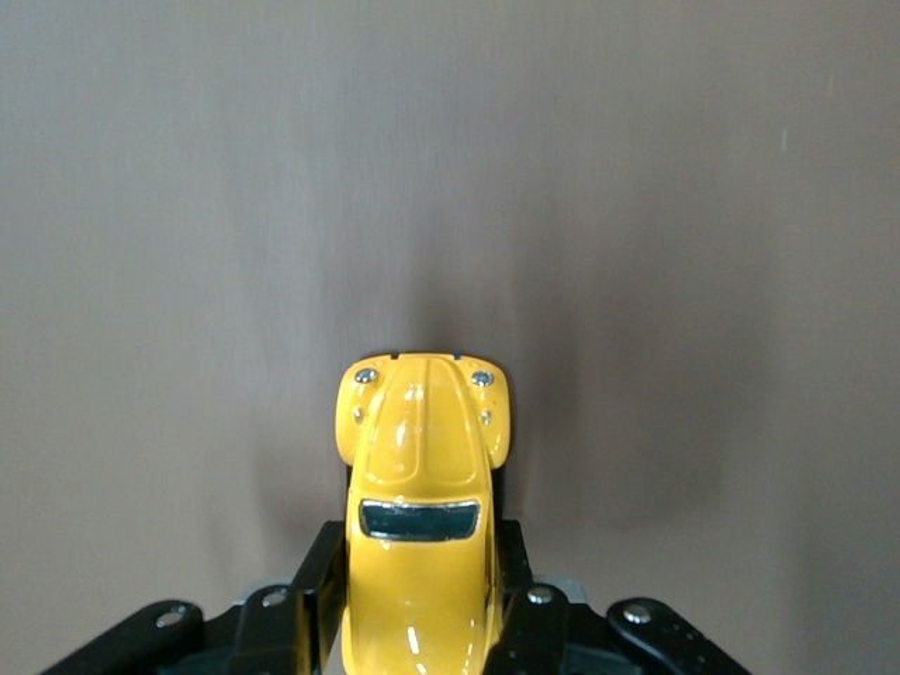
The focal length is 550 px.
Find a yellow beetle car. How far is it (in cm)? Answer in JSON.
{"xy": [423, 418], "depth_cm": 14.1}
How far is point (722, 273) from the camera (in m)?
0.154
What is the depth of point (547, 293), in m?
0.155
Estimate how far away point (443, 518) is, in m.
0.138
